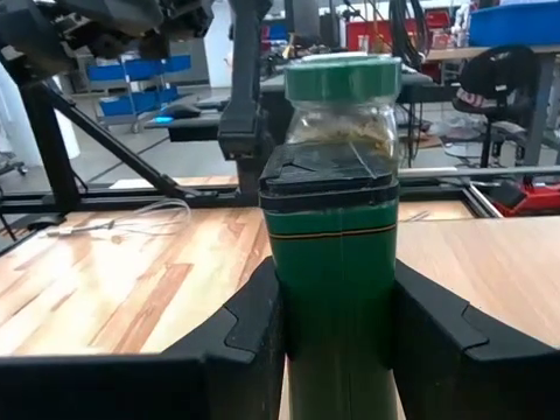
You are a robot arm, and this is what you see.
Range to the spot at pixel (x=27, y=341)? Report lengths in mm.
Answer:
Approximately 407 millimeters
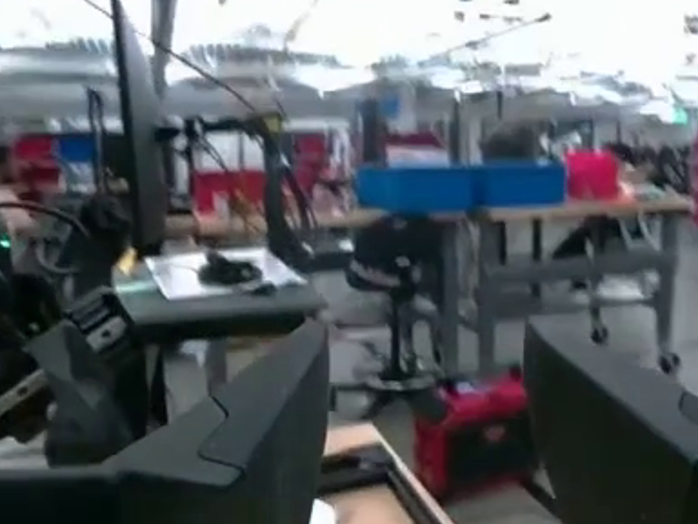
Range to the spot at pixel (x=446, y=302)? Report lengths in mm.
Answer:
Approximately 2955 millimeters
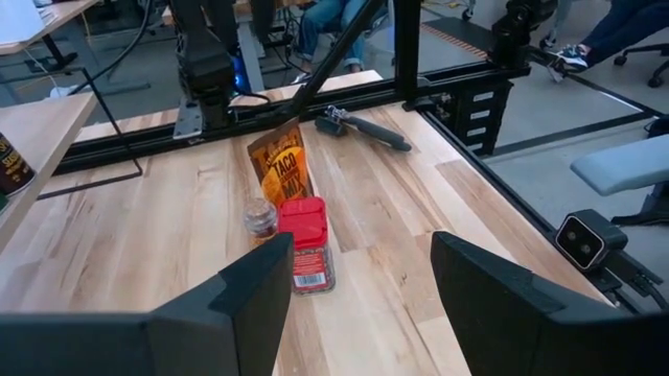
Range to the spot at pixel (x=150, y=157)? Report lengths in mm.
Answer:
Approximately 605 millimeters
